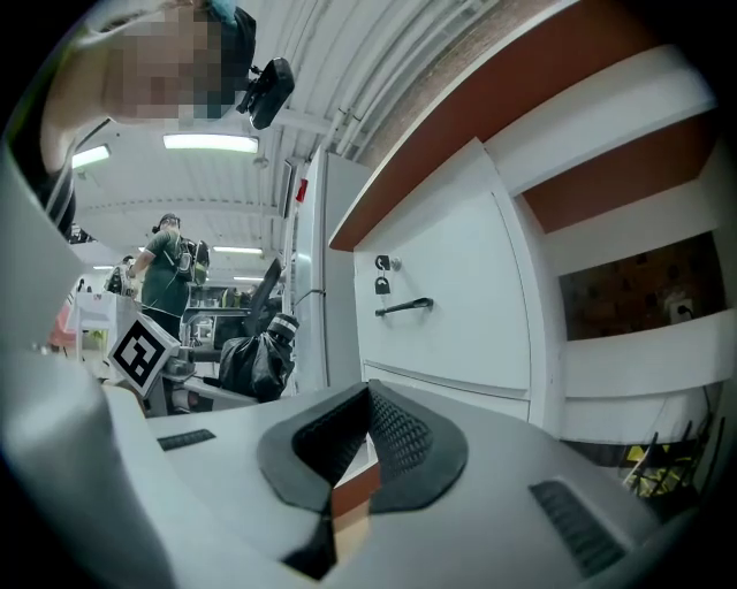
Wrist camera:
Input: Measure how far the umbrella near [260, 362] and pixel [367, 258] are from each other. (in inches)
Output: About 10.0 in apart.
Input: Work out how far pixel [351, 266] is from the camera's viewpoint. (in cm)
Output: Depth: 74.7 cm.
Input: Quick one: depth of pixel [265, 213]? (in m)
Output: The depth is 2.781 m.
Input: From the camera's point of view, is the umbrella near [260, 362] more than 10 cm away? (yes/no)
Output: yes
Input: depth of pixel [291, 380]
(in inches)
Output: Somewhere near 41.2 in.
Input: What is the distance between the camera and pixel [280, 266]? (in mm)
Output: 1034 mm, roughly.
